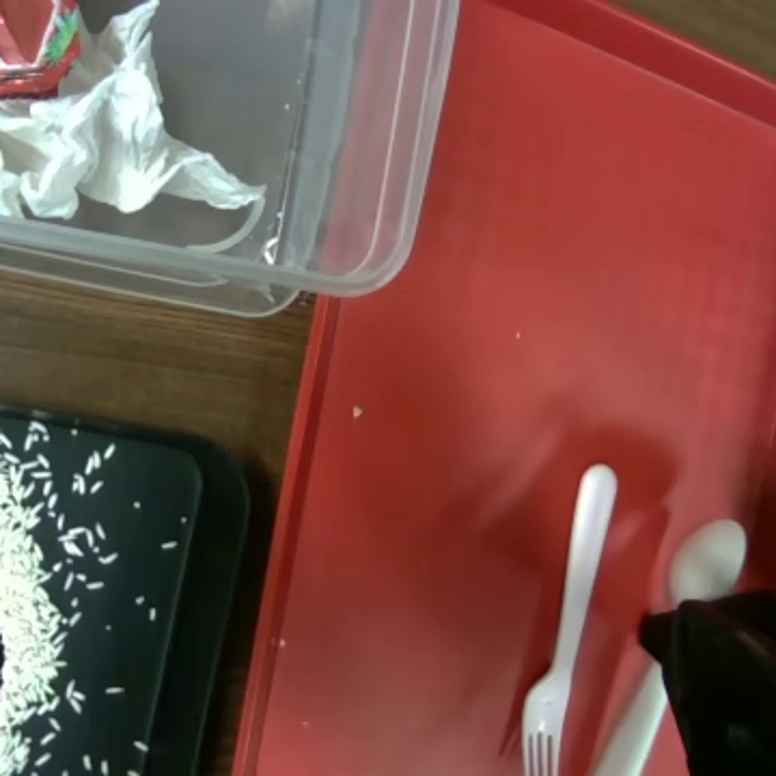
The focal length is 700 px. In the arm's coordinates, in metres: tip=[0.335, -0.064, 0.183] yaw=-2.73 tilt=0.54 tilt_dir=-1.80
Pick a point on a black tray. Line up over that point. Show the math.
Black tray: pixel (175, 475)
Where the gripper would land: (166, 460)
Error right in the picture ≈ 0.003 m
Error up in the picture ≈ -0.007 m
Picture right, in the arm's axes = (cos(yaw), sin(yaw)) = (cos(-2.73), sin(-2.73)) = (-0.916, -0.400)
Picture up, in the arm's axes = (-sin(yaw), cos(yaw)) = (0.400, -0.916)
Move = error right × picture right + error up × picture up = 0.003 × (-0.916, -0.400) + (-0.007) × (0.400, -0.916) = (-0.006, 0.005) m
New position = tip + move = (0.335, -0.064) + (-0.006, 0.005) = (0.329, -0.059) m
Length of the move = √((-0.006)² + 0.005²) = 0.008 m
Lined up already (within 0.02 m)? 0.008 < 0.02, so yes
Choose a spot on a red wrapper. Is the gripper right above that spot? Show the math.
Red wrapper: pixel (33, 74)
Where the gripper would land: (166, 460)
Error right in the picture ≈ -0.046 m
Error up in the picture ≈ 0.120 m
Picture right, in the arm's axes = (cos(yaw), sin(yaw)) = (cos(-2.73), sin(-2.73)) = (-0.916, -0.400)
Picture up, in the arm's axes = (-sin(yaw), cos(yaw)) = (0.400, -0.916)
Move = error right × picture right + error up × picture up = -0.046 × (-0.916, -0.400) + 0.120 × (0.400, -0.916) = (0.090, -0.092) m
New position = tip + move = (0.335, -0.064) + (0.090, -0.092) = (0.425, -0.156) m
Length of the move = √(0.090² + (-0.092)²) = 0.129 m
Lined up (within 0.02 m)? 0.129 ≥ 0.02, so no
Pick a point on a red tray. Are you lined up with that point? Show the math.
Red tray: pixel (598, 326)
Where the gripper would land: (166, 460)
Error right in the picture ≈ 0.208 m
Error up in the picture ≈ 0.059 m
Picture right, in the arm's axes = (cos(yaw), sin(yaw)) = (cos(-2.73), sin(-2.73)) = (-0.916, -0.400)
Picture up, in the arm's axes = (-sin(yaw), cos(yaw)) = (0.400, -0.916)
Move = error right × picture right + error up × picture up = 0.208 × (-0.916, -0.400) + 0.059 × (0.400, -0.916) = (-0.167, -0.137) m
New position = tip + move = (0.335, -0.064) + (-0.167, -0.137) = (0.168, -0.201) m
Length of the move = √((-0.167)² + (-0.137)²) = 0.216 m
Lined up (within 0.02 m)? 0.216 ≥ 0.02, so no
